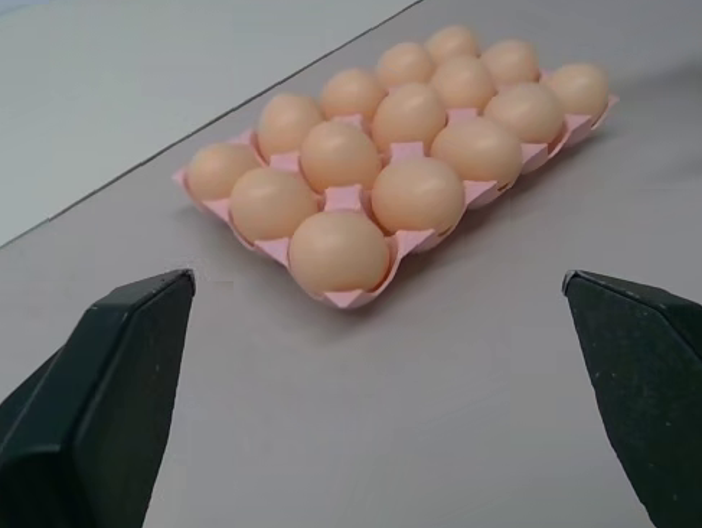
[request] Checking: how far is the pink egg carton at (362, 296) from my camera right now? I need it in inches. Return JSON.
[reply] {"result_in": 9.3}
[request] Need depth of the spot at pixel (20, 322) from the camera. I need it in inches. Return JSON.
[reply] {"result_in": 10.2}
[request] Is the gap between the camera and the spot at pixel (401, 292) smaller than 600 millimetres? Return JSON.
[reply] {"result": true}
